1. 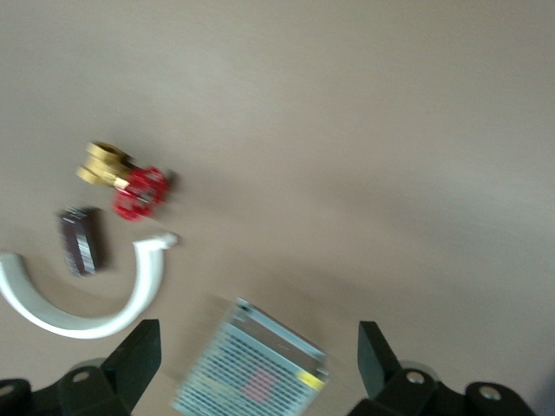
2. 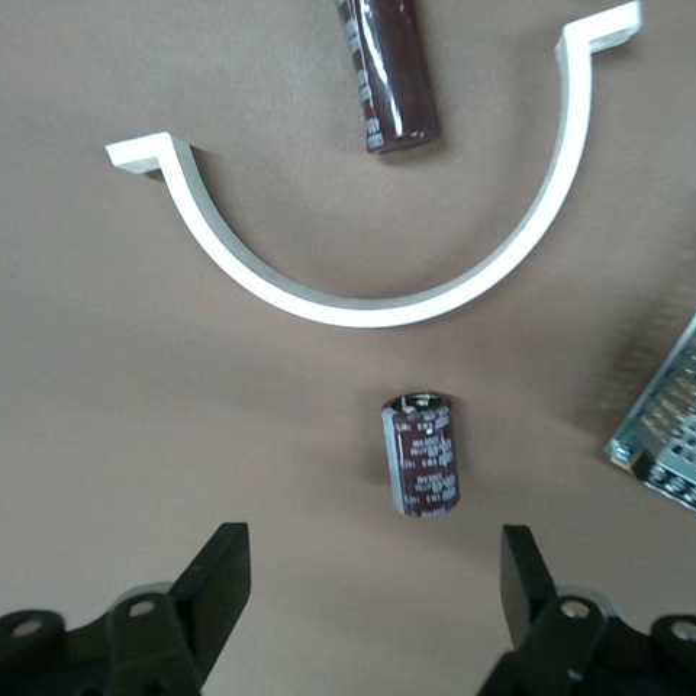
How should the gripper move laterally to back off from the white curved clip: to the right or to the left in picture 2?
Left

